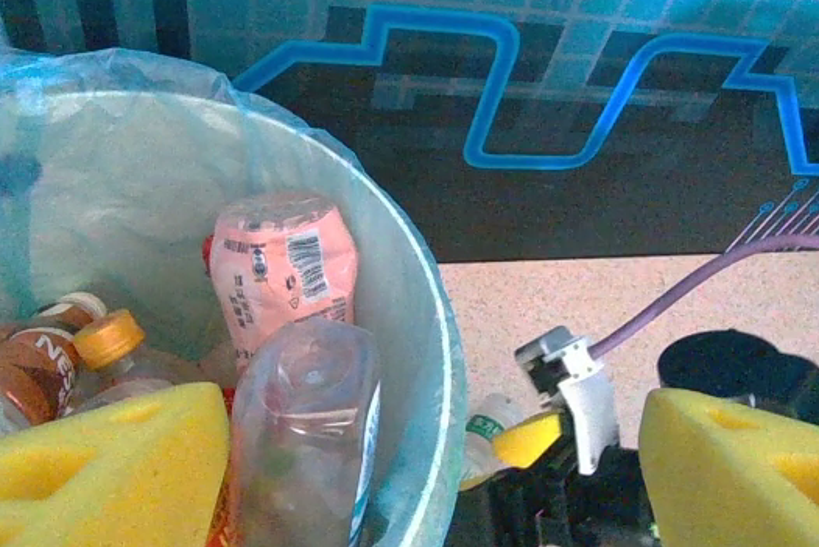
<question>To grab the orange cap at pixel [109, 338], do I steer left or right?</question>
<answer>With the gripper as reference, the orange cap at pixel [109, 338] sits to the left.</answer>
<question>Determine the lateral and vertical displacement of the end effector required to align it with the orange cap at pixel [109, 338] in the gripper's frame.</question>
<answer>The in-plane displacement from the gripper axis to the orange cap at pixel [109, 338] amounts to 160 mm left and 125 mm down.</answer>
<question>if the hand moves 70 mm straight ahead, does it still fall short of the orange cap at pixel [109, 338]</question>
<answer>Yes.</answer>
